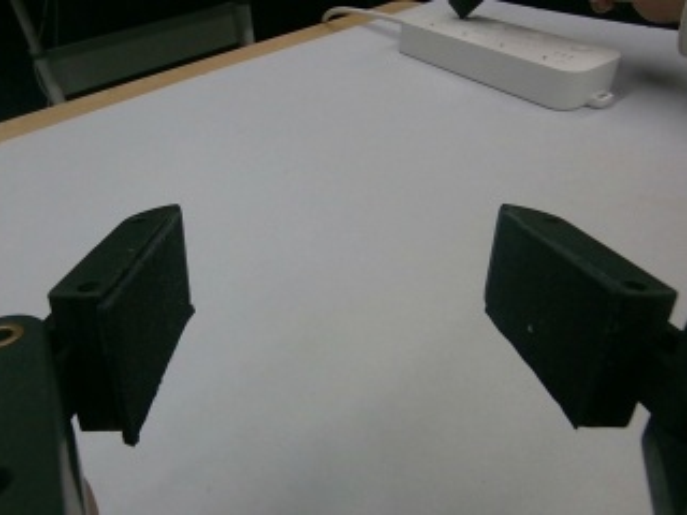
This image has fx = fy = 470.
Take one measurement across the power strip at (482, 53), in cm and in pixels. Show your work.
True span ≈ 19.8 cm
Edges: (402, 34), (608, 85)
Span in pixels = sqrt((608 - 402)^2 + (85 - 34)^2) = 212 px
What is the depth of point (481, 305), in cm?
22.3
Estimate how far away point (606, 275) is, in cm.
7.7
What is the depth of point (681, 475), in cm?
6.6
